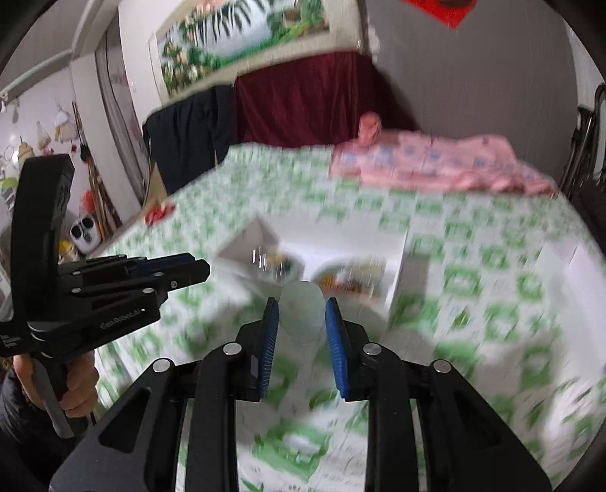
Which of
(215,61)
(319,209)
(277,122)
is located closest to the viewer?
(319,209)

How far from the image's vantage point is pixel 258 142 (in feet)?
2.282

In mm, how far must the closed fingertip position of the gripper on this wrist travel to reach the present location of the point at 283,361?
76

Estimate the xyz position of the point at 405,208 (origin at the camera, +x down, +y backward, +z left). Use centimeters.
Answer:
(-6.1, -31.9, -15.4)

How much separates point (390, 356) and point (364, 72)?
0.637 meters

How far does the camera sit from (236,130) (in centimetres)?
70.6

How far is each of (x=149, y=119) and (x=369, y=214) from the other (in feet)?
3.699

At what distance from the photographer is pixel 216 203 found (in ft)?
1.486

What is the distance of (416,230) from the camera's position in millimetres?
277

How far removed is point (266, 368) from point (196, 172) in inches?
40.26

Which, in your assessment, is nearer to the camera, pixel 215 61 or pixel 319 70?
pixel 319 70

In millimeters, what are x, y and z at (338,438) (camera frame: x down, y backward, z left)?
(130, -120, -25)

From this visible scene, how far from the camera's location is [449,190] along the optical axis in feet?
1.098

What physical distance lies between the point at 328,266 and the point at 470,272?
0.533 ft

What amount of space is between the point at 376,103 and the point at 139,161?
239.8cm

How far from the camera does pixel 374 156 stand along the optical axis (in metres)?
0.453

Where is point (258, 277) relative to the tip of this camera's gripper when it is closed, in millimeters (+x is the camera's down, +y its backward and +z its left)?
(-11, -76, 39)

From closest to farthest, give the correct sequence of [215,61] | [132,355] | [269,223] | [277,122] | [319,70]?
[132,355], [269,223], [319,70], [277,122], [215,61]

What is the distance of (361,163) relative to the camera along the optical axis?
440mm

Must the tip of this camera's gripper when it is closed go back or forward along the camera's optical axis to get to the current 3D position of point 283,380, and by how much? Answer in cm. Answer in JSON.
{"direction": "forward", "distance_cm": 3.4}

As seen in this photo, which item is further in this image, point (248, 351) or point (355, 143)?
point (355, 143)

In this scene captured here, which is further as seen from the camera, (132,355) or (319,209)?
(319,209)

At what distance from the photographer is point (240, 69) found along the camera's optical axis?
2.317ft

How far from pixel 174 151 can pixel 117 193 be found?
180.3 centimetres

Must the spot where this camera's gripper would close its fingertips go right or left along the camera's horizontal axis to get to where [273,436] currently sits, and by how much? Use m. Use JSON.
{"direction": "left", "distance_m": 0.021}

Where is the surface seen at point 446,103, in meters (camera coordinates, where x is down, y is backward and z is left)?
(-0.450, -0.509, -0.446)

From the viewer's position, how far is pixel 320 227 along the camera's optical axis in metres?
0.261
